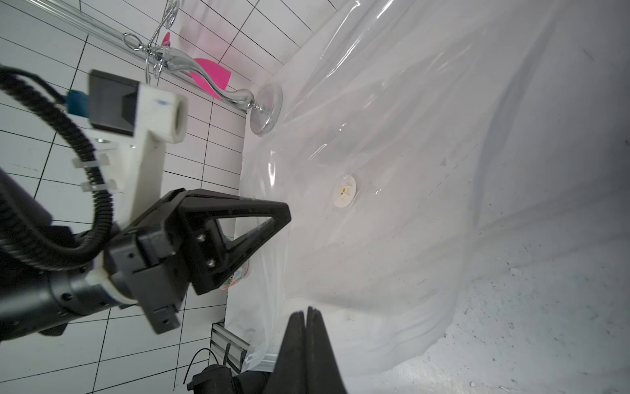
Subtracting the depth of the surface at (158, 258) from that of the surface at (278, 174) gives 44.1cm.
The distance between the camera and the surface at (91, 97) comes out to 12.9cm.
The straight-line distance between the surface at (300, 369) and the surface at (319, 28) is 66.0cm.
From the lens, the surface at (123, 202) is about 14.5cm away.
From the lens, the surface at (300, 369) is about 6.4cm away.
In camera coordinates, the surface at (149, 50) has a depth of 48.5cm.
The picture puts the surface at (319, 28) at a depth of 55.3cm.
